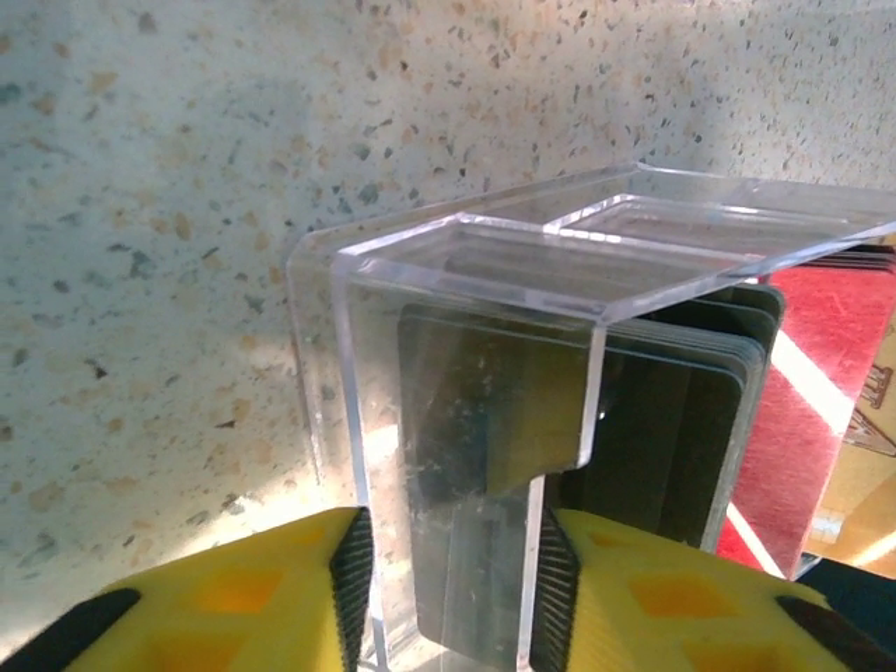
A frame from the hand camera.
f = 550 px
Prompt: By how much, and which way, is the credit cards at 700,420 off to the side of the gripper? In cm, please.
Response: 3.5 cm to the right.

Prompt: what is distance of the credit cards at 700,420 to the camera
In cm, please.
Response: 7.8 cm.

